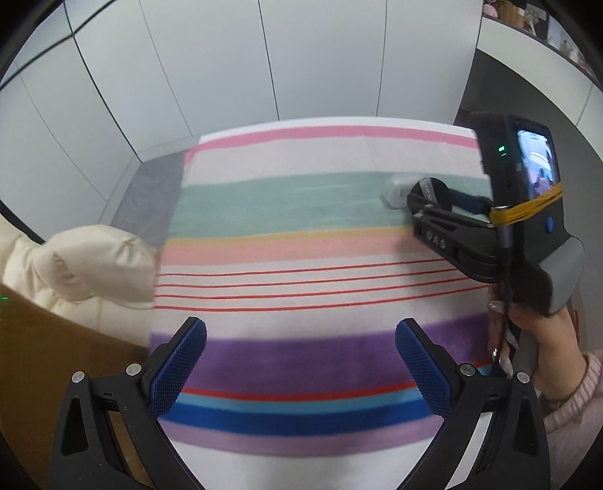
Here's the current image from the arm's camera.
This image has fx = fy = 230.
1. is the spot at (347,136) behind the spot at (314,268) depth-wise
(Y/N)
Y
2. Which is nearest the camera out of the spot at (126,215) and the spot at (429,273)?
the spot at (429,273)
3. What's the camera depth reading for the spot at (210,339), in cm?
19.4 centimeters
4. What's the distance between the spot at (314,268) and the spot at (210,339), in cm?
12.0 centimeters
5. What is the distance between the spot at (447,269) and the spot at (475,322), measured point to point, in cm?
6.5 centimeters
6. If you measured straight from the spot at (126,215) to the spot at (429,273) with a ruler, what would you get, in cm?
125.4 centimeters
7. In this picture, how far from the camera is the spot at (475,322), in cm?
17.8 centimeters
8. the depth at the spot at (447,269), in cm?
20.7 centimeters
